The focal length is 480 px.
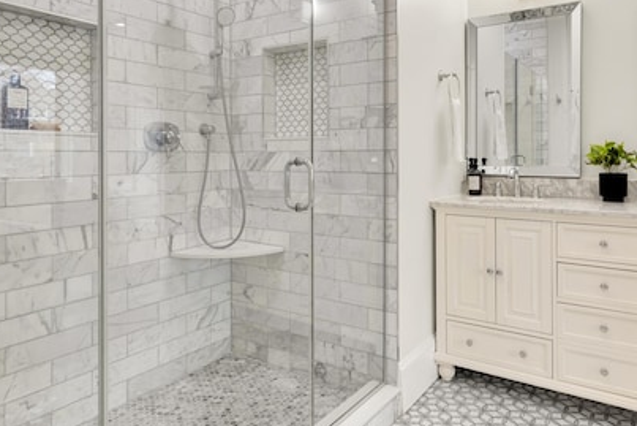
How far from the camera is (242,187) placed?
1.86 meters

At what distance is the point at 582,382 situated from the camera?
2129 millimetres

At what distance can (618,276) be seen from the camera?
1994 mm

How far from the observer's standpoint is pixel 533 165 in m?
2.64

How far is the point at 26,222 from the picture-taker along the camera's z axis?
1.52 metres

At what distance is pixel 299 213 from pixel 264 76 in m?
0.57

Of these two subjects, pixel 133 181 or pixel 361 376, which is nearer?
pixel 133 181

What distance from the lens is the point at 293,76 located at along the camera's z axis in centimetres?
194

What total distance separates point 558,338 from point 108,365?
184 cm

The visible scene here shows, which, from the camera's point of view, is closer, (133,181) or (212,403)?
(133,181)

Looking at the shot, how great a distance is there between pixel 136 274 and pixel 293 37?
108 centimetres

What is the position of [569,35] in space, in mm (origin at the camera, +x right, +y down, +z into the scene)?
(1387, -975, 2448)

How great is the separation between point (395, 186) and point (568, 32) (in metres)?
1.35

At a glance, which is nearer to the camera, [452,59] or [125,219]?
[125,219]

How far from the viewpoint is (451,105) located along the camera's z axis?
8.59ft

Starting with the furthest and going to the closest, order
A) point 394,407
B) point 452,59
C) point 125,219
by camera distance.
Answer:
point 452,59, point 394,407, point 125,219

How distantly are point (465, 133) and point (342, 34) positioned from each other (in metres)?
1.12

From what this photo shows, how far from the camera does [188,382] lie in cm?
179

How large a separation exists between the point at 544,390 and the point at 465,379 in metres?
0.39

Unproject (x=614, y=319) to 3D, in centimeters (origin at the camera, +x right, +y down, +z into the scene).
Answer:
(128, 46, 203)

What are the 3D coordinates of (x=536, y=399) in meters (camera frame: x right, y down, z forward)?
(1.07, 0.90, 2.35)

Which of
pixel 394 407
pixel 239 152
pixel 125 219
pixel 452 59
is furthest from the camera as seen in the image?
pixel 452 59

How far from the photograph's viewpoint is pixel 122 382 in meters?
1.52
